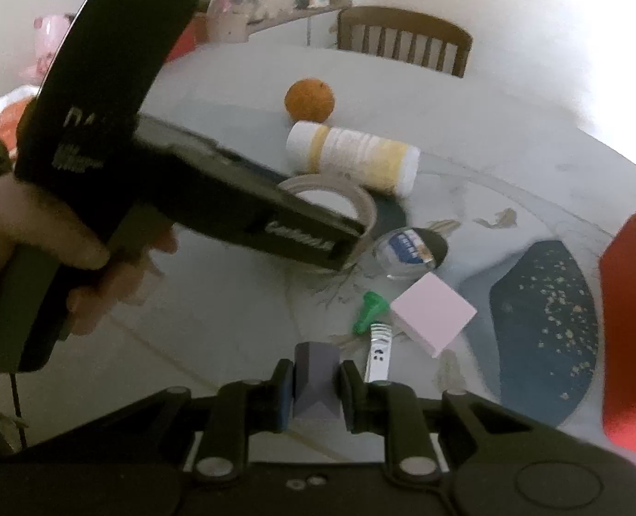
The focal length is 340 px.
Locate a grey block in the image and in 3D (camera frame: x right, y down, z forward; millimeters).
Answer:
(314, 379), at (-1, 43, 118)

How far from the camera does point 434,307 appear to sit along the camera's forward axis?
0.200 metres

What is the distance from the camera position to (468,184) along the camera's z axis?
29.8 cm

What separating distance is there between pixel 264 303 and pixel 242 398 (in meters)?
0.133

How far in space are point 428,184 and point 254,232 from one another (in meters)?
0.220

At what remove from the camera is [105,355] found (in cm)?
18.7

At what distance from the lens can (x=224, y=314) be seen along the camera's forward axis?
0.684ft

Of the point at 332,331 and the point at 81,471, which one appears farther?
the point at 332,331

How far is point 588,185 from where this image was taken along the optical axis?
31.8 cm

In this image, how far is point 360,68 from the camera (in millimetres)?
499

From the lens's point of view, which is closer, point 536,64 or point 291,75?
point 291,75

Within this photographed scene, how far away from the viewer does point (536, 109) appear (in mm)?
449

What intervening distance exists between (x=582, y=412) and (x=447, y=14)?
1.185m

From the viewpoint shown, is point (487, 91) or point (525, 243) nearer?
point (525, 243)

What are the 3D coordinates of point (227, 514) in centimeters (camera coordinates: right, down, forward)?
(-1.4, 3.9, 4.1)

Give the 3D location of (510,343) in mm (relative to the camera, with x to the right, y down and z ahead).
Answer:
(124, 53, 192)

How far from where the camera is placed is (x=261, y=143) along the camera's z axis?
1.117ft

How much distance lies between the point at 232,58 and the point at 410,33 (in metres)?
0.704

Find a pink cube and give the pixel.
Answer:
[434,314]
